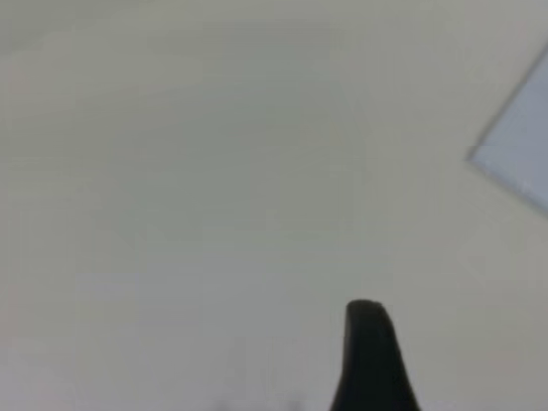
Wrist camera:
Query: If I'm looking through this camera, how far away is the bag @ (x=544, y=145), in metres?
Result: 0.592 metres
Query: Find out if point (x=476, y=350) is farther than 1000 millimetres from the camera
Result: no
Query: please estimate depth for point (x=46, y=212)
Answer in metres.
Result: 0.566 metres
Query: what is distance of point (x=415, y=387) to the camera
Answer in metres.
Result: 0.520 metres
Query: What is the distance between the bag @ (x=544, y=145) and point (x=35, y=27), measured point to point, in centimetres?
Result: 52.3 centimetres
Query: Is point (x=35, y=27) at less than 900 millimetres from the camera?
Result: yes
